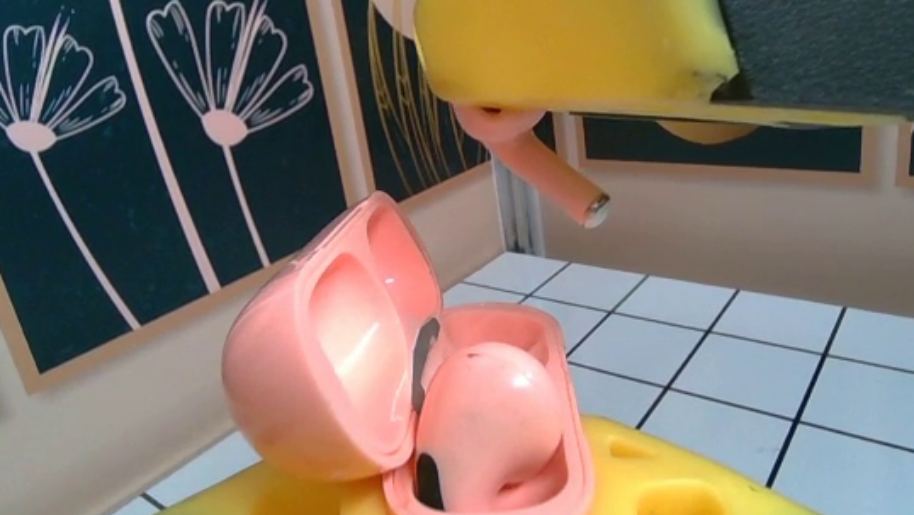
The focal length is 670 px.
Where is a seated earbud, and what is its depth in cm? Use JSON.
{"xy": [490, 429], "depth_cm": 6.5}
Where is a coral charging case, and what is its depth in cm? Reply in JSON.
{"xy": [320, 349], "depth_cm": 5.9}
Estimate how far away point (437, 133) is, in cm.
80.3
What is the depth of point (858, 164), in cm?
66.0
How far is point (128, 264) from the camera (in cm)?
52.4
